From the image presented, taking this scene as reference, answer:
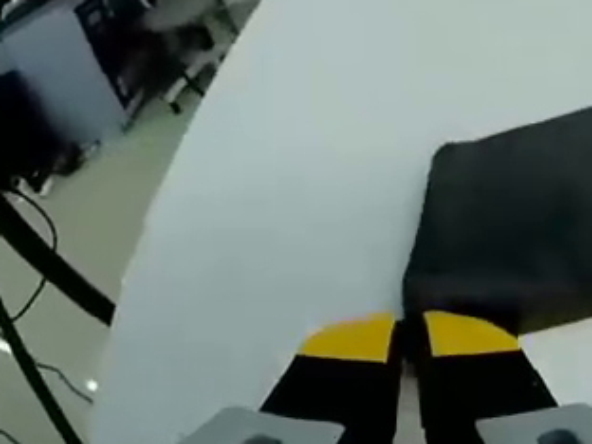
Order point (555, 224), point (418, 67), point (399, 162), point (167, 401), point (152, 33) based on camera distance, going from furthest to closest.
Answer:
point (152, 33) > point (418, 67) > point (399, 162) > point (167, 401) > point (555, 224)

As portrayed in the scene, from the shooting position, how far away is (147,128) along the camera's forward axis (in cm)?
181.5

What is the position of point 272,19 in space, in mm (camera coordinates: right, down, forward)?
(-31, -192, 359)

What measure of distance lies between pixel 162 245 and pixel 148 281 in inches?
0.88

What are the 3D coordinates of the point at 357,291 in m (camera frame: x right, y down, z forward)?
(0.023, 0.028, 0.159)

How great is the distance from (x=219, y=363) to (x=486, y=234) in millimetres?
120

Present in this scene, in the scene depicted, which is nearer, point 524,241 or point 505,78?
point 524,241

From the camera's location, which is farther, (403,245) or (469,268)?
(403,245)

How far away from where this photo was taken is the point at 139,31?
1.498 metres

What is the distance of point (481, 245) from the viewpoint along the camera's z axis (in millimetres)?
142

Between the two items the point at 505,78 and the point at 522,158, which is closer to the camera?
the point at 522,158

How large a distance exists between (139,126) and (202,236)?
6.109 ft

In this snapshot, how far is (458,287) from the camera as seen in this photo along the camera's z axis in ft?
0.441

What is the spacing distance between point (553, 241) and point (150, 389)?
0.581ft

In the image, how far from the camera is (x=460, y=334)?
0.093 metres

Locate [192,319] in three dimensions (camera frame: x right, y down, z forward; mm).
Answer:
(-48, 45, 176)

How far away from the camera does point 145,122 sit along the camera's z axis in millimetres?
1855

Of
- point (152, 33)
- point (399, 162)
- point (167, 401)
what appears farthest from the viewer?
point (152, 33)

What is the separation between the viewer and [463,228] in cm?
14.9

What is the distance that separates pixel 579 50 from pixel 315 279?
0.225 m

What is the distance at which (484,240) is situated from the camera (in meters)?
0.142

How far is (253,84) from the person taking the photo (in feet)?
0.935

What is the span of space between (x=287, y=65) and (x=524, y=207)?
20.9cm
